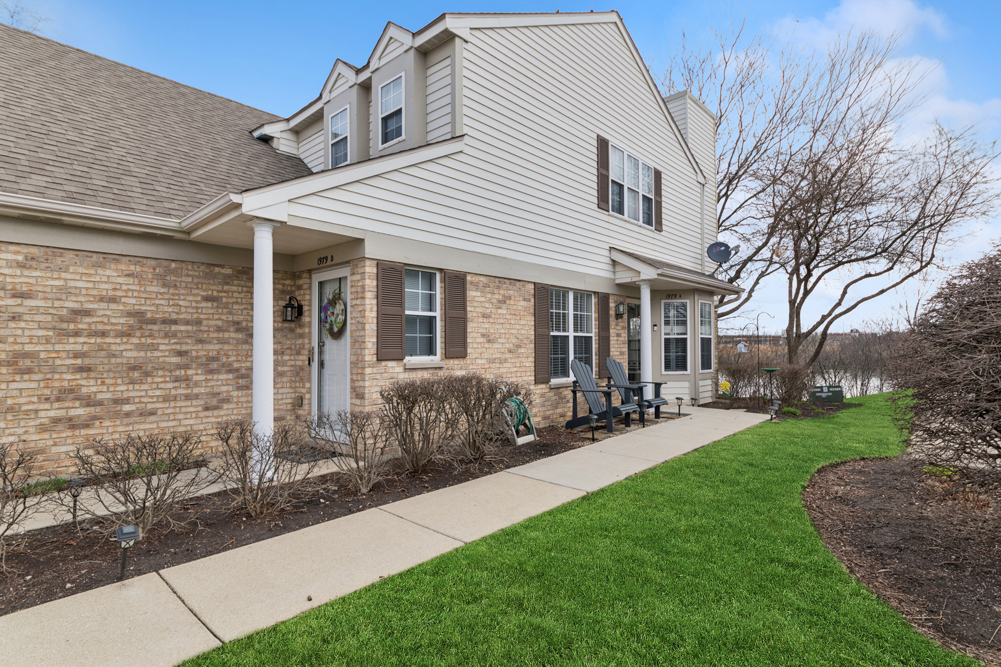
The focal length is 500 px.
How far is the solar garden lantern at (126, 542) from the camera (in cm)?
280.2
